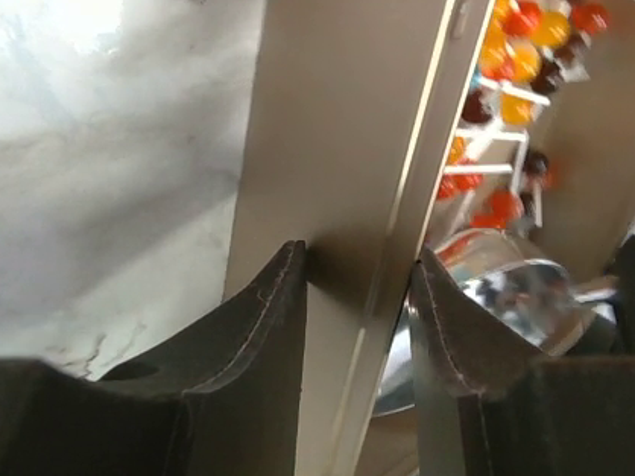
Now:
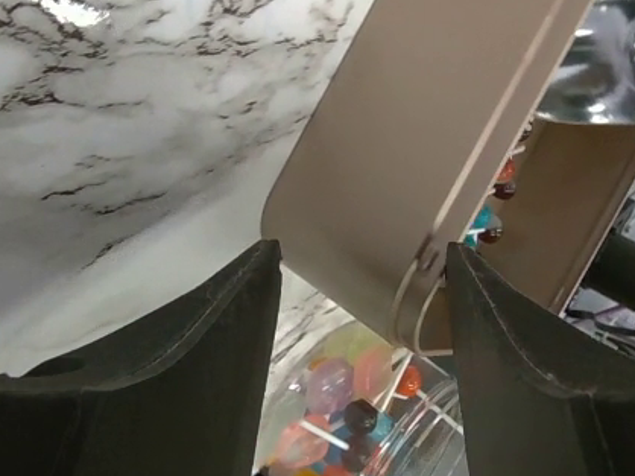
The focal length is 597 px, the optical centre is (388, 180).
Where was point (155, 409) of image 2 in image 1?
on the gripper
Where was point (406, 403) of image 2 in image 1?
out of view
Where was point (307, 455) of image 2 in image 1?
out of view
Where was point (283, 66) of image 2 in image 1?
hidden
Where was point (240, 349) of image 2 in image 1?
on the gripper
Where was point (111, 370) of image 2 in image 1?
on the gripper
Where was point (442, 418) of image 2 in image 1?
out of view
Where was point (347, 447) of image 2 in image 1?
out of view
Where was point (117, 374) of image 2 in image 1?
on the gripper
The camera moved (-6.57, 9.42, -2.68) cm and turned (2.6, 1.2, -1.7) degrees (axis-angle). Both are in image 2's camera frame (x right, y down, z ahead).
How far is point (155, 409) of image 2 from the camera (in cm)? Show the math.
Match in image 1: it moves with the camera, so can't triangulate
Estimated depth ≈ 6.9 cm
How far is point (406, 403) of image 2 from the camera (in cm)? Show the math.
Match in image 1: out of view, so can't triangulate
Estimated depth ≈ 26.7 cm
